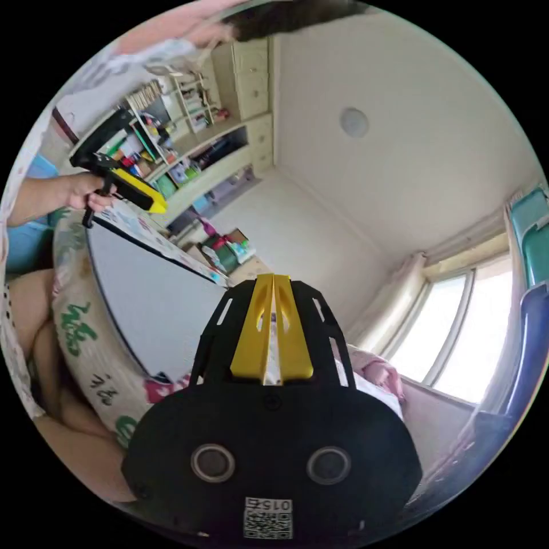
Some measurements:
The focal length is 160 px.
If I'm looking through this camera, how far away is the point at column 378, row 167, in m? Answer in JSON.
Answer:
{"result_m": 1.67}
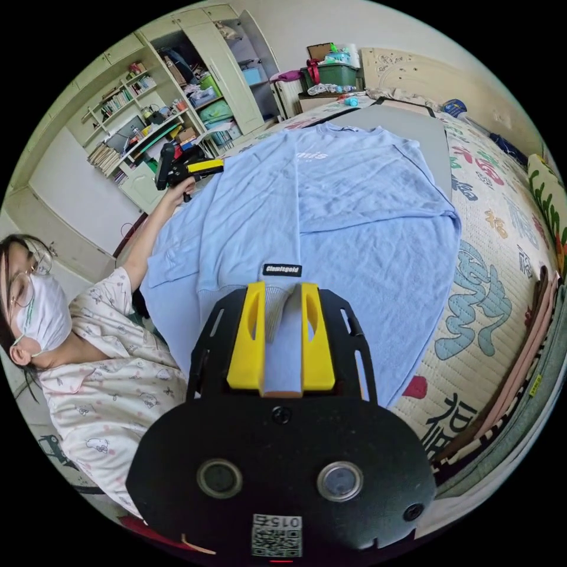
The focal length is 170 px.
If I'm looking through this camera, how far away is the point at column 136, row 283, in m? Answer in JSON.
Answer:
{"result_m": 0.42}
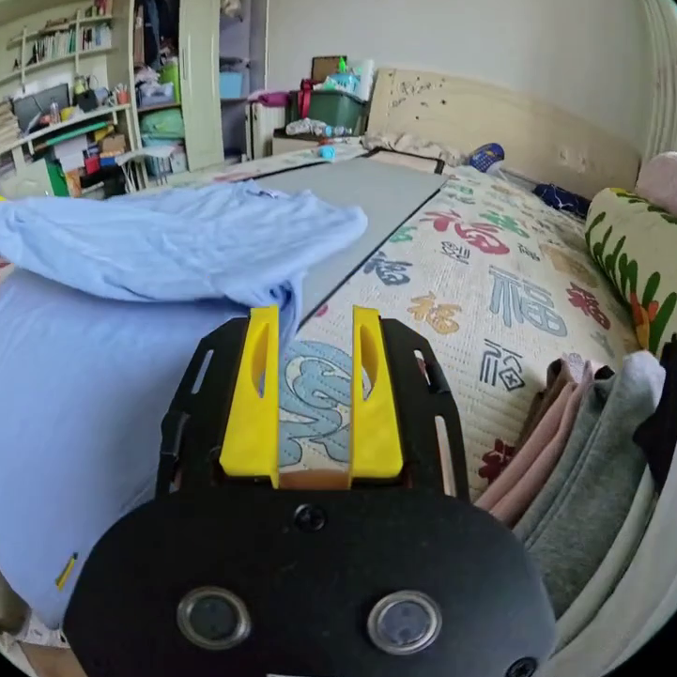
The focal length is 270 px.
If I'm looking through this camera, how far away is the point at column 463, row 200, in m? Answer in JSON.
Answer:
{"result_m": 0.73}
